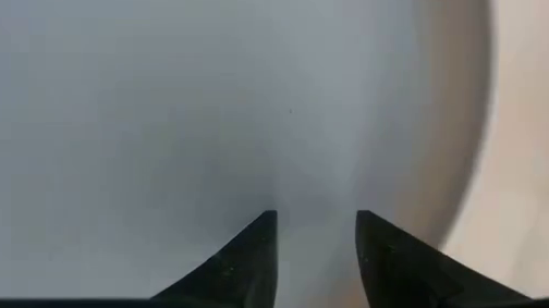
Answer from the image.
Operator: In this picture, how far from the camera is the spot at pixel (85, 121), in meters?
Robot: That's 0.090 meters.
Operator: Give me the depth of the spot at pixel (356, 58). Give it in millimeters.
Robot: It's about 100 millimeters away.
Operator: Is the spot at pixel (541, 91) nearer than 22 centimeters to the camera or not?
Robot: yes
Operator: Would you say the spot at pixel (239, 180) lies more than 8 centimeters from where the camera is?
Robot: yes
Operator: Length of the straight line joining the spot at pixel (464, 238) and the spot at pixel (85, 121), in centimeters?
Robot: Approximately 13.1 centimeters.
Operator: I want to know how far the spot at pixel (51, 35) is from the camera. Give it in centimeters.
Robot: It's 8.3 centimeters away.
